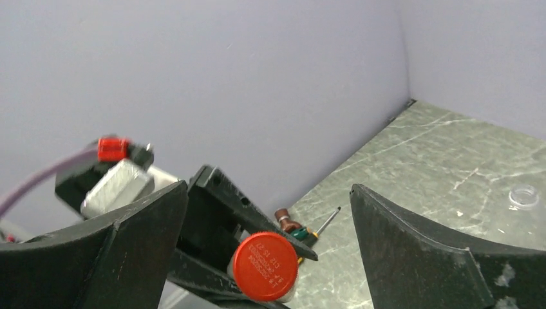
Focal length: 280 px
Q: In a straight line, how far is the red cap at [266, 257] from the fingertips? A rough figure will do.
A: Approximately 5 cm.
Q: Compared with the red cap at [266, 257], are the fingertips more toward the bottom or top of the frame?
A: Top.
